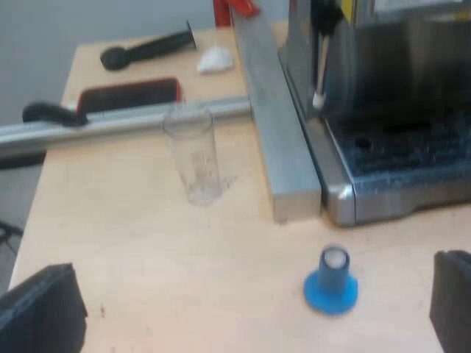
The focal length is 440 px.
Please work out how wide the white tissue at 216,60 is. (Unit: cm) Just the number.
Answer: 4.8
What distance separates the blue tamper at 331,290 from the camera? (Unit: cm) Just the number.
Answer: 40.6
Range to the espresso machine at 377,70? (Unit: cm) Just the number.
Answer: 49.4
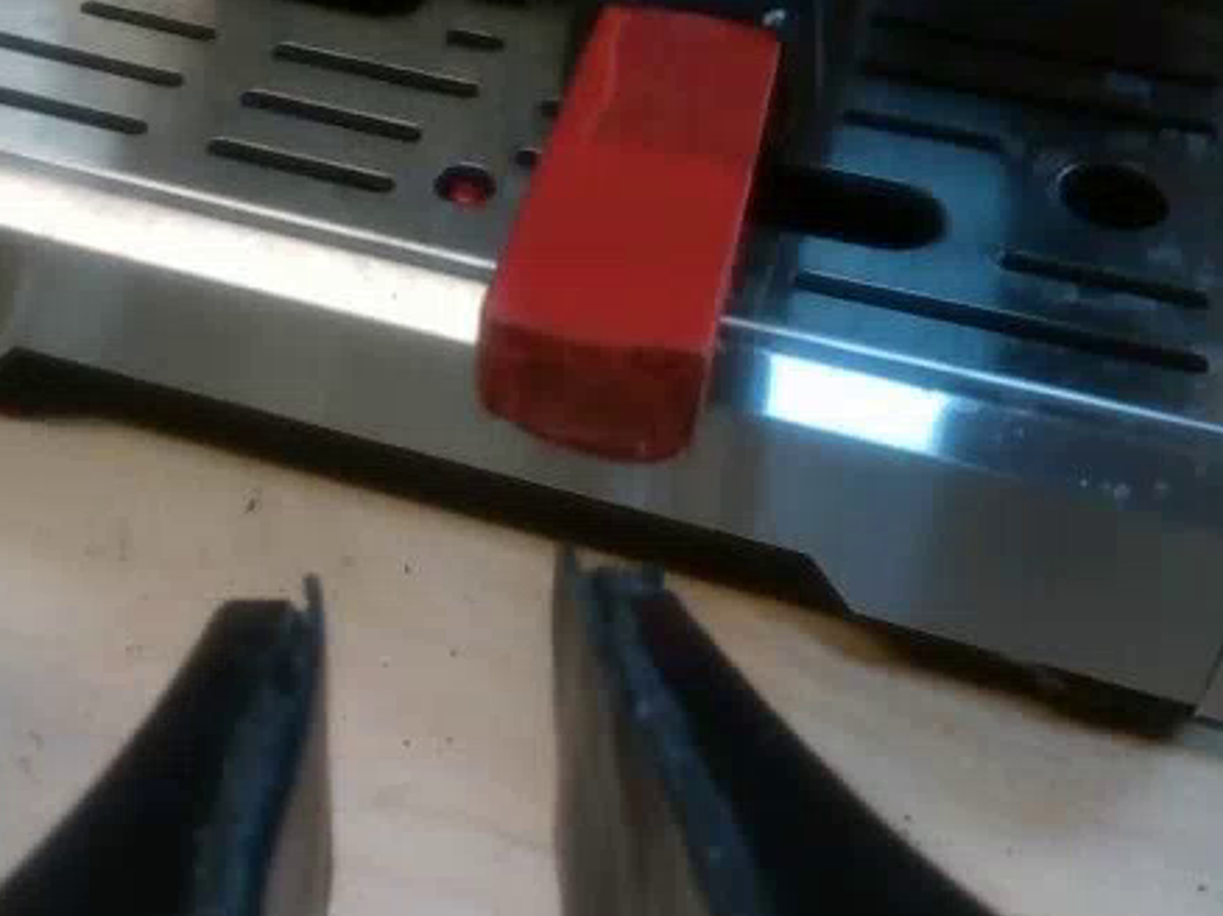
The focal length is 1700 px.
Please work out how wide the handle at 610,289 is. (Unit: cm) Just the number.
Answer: 2.0
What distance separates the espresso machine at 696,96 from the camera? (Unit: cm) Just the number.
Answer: 17.1
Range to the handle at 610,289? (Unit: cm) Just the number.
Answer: 15.3
